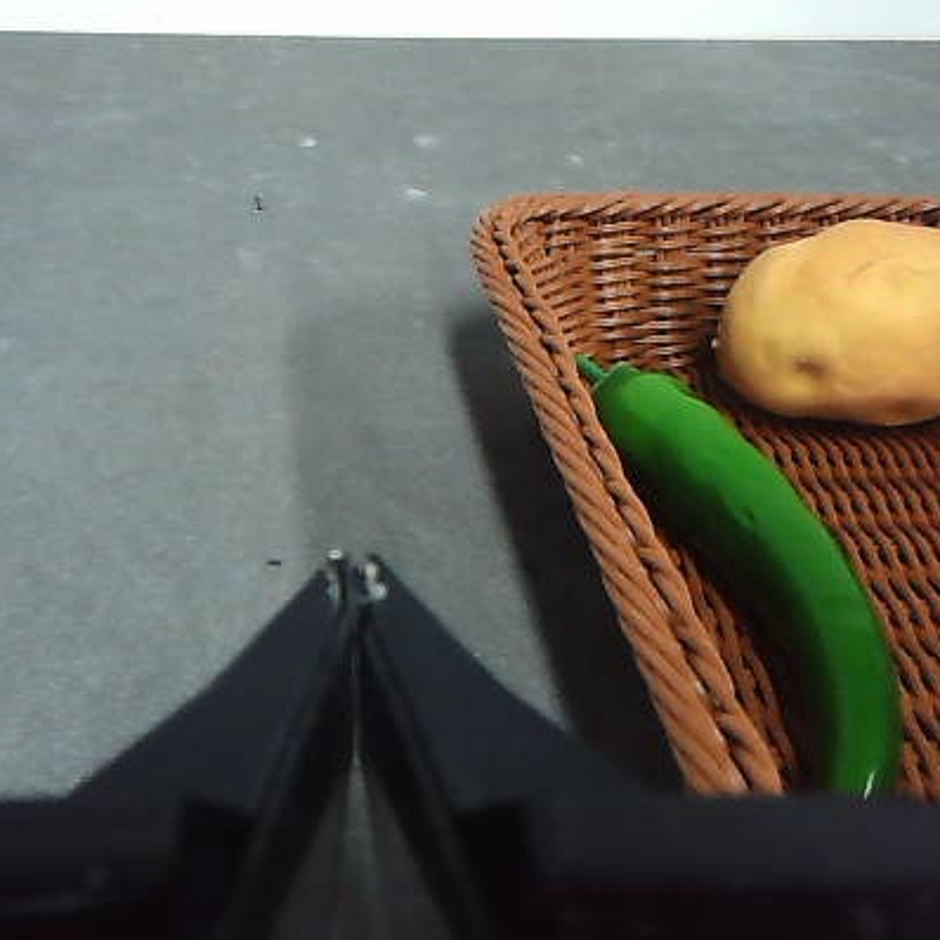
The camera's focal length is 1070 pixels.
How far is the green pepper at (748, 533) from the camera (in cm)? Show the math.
Physical span ~ 12.5 cm
Edge pixels: (656, 374), (894, 785)
Span in pixels = sqrt((894 - 656)**2 + (785 - 374)**2) = 475 px
Depth = focal length * physical span / span in pixels = 1070 * 12.5 / 475 = 28.2 cm
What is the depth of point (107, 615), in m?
0.280
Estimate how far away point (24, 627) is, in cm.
27.6
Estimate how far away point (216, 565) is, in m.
0.298
